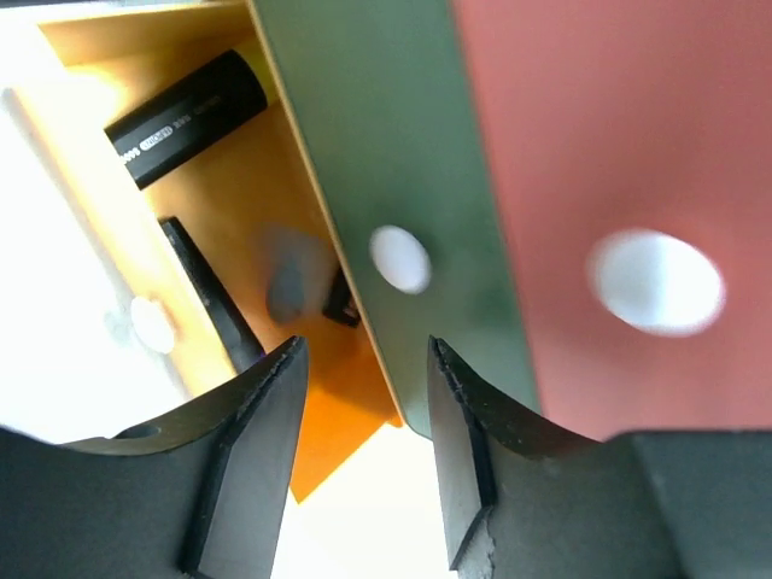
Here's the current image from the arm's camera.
Operator: How far sideways must you move the gripper to be aligned with the drawer at (243, 189)? Measure in cm. Count left as positive.
Robot: +6.3
Operator: How far must the jaws travel forward to reach the level of the drawer at (243, 189)? Measure in cm.
Robot: 9.9
